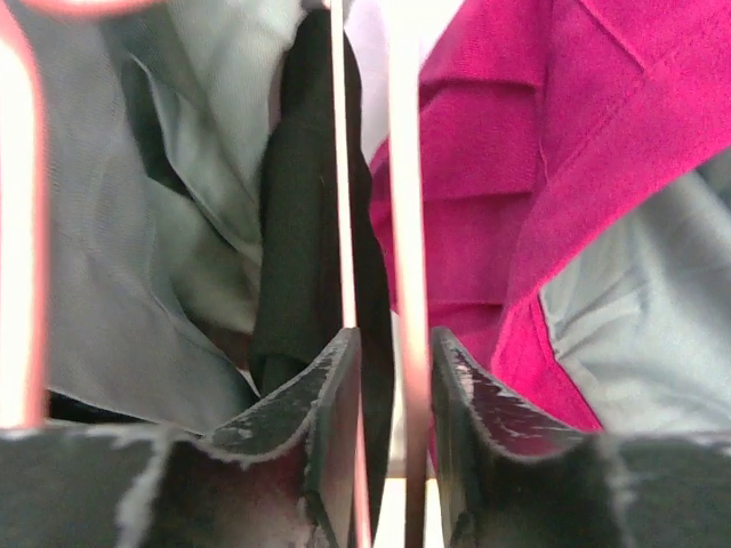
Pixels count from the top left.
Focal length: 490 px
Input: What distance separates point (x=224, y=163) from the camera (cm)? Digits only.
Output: 20.8
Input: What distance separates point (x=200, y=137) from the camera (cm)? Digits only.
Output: 20.1
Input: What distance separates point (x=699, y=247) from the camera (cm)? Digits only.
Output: 17.5
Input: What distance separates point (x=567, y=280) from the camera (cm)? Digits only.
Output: 19.5
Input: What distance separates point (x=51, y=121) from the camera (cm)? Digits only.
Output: 12.0
